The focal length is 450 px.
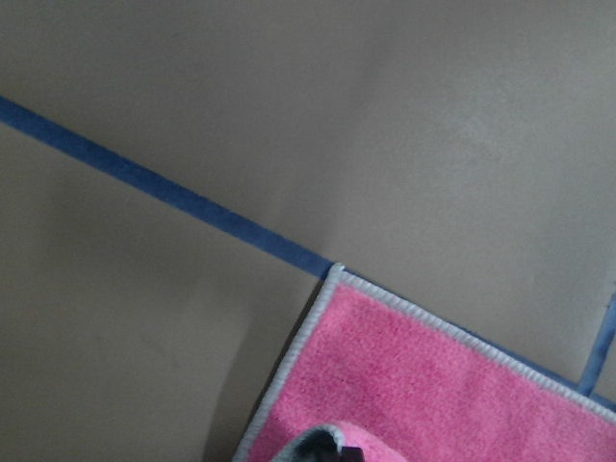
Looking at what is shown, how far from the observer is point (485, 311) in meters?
0.23

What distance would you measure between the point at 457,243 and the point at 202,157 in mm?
135

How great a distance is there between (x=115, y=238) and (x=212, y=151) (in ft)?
0.19

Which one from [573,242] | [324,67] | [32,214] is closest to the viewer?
[32,214]

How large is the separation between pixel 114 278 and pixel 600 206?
255mm

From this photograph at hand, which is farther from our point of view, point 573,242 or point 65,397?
point 573,242

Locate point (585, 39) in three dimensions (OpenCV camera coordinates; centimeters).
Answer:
(15.5, -10.8, 24.8)

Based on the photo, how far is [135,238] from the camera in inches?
7.95

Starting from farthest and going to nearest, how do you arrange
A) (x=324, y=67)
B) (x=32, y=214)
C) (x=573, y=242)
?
(x=573, y=242), (x=324, y=67), (x=32, y=214)

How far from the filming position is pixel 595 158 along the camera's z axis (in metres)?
0.25

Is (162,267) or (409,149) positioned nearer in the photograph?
(162,267)

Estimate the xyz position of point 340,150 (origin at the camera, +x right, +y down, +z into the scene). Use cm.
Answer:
(1.6, -4.1, 22.0)

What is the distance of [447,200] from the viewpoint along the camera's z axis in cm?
23.1

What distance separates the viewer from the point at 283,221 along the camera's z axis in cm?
21.4

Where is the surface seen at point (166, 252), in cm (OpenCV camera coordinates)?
(-6.5, 0.9, 20.4)

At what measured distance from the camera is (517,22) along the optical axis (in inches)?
9.47

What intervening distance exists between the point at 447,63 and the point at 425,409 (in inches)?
6.95

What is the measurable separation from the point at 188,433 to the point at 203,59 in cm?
17.3

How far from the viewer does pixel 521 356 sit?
0.24m

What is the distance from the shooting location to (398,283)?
224mm

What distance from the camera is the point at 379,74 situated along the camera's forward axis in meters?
0.23

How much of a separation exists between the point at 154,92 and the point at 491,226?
7.07 inches
